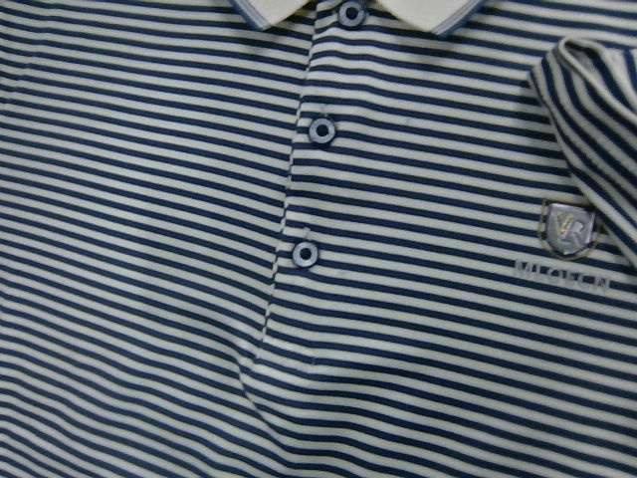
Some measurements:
distance from camera to pixel (31, 227): 21 centimetres
farther of pixel (73, 393) and pixel (395, 376): Pixel (73, 393)
farther from viewpoint pixel (97, 446) vs pixel (596, 279): Pixel (97, 446)
camera depth of the button placket at (308, 249): 18 centimetres
